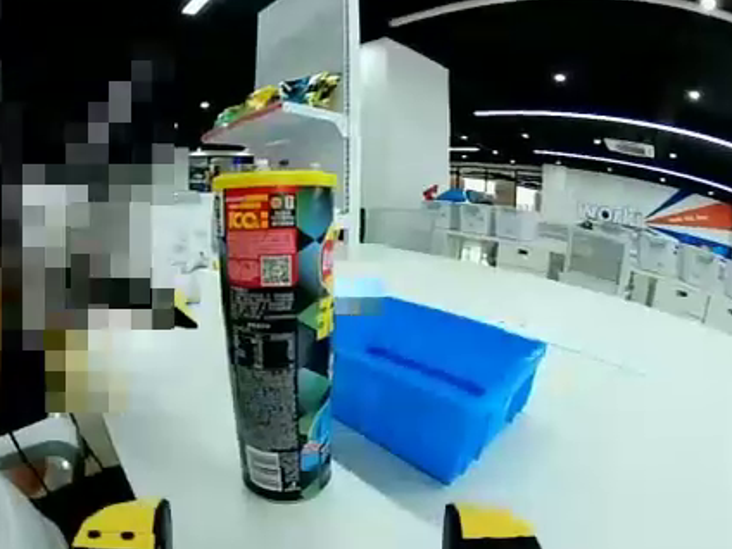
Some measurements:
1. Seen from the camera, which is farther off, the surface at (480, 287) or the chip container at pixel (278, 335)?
The surface at (480, 287).
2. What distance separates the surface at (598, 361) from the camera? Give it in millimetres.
467 millimetres.
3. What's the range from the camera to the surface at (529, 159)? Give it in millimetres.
5683 millimetres.
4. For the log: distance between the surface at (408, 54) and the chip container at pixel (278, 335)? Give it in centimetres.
364.9 centimetres.
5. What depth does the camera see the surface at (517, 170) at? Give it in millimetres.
5725 millimetres.
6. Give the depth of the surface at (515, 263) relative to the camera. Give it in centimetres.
246.4 centimetres.
